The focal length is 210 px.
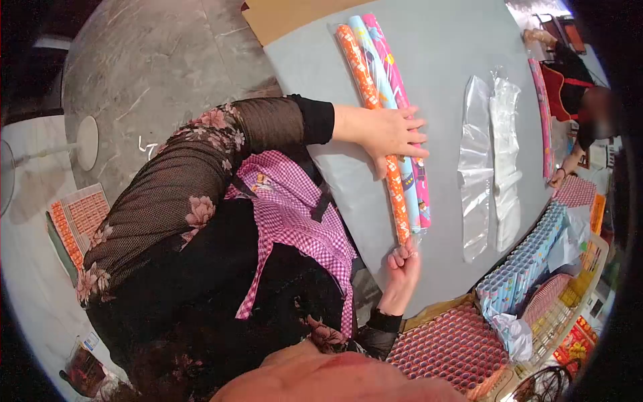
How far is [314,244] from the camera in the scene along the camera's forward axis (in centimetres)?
26.8

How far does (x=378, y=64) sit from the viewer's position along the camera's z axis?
300 millimetres

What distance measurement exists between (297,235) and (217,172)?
0.389ft

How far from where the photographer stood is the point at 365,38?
11.23 inches

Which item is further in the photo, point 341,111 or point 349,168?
point 349,168

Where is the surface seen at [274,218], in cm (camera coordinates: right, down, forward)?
(-4.9, 2.4, 26.2)

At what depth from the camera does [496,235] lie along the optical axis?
1.487ft

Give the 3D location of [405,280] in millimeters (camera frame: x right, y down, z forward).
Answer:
(200, 175, 390)

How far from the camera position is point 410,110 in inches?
12.33

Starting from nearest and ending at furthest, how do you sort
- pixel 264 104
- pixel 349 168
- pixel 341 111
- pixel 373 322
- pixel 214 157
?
1. pixel 214 157
2. pixel 264 104
3. pixel 341 111
4. pixel 349 168
5. pixel 373 322

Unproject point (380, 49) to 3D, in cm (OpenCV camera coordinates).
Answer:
(12.5, -27.7, 29.3)

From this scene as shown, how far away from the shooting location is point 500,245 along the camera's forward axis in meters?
0.456

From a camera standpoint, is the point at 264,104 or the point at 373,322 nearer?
the point at 264,104

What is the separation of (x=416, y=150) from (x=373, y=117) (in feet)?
0.368

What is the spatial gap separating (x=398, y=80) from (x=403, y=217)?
0.274 m

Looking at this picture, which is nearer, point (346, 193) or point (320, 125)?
point (320, 125)

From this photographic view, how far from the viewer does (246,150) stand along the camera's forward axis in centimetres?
25.9

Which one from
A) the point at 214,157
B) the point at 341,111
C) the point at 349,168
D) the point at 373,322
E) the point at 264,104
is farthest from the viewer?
the point at 373,322

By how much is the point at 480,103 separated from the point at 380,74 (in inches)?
11.31

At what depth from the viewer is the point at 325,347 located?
0.164 m

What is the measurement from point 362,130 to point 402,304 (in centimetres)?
36.7

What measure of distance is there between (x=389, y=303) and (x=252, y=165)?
16.35 inches

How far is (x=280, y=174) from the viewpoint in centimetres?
40.6
